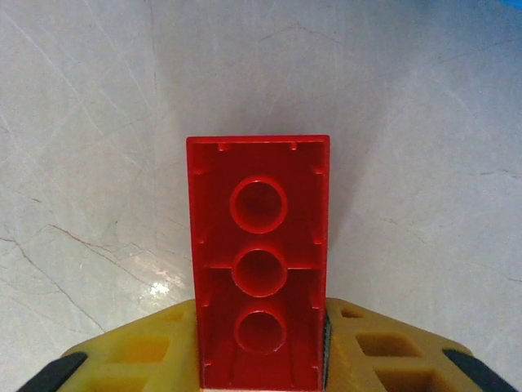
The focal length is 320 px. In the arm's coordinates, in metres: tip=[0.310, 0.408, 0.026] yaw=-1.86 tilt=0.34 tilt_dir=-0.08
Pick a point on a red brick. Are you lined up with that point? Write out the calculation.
Red brick: at (260, 261)
Where the gripper would land: (262, 318)
Gap right in the image: about 0.001 m
Gap up in the image: about 0.022 m
Image right, in the arm's axes = (cos(yaw), sin(yaw)) = (cos(-1.86), sin(-1.86)) = (-0.285, -0.958)
Image up, in the arm's axes = (-sin(yaw), cos(yaw)) = (0.958, -0.285)
Move = gap right * image right + gap up * image up = 0.001 * (-0.285, -0.958) + 0.022 * (0.958, -0.285) = (0.021, -0.007) m
New position = tip + move = (0.310, 0.408) + (0.021, -0.007) = (0.331, 0.401) m
Length of the move = sqrt(0.021^2 + (-0.007)^2) = 0.022 m
Lined up (within 0.02 m)? 0.022 >= 0.02, so no
